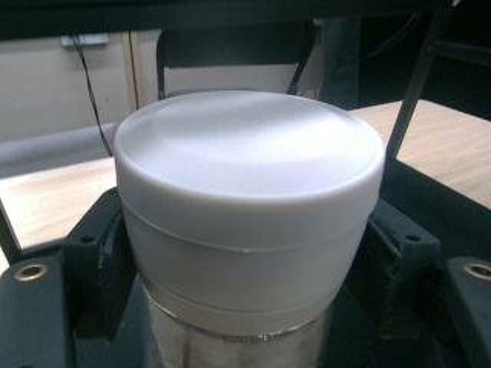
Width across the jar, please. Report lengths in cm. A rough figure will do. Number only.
5
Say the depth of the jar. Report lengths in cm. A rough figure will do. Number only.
6
